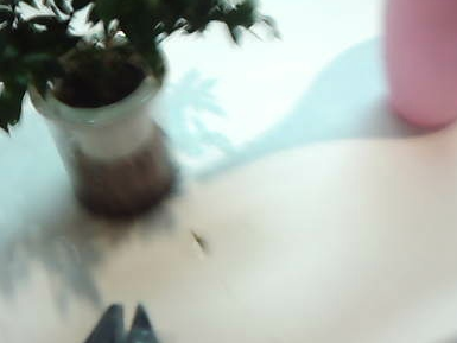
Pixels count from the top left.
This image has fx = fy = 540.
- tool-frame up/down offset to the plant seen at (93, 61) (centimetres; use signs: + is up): -9.6
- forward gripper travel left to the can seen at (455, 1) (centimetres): 31.6
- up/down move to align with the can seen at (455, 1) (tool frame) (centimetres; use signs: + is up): -4.1
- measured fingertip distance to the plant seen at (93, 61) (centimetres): 35.3
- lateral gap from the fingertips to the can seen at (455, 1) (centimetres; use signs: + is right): 20.4
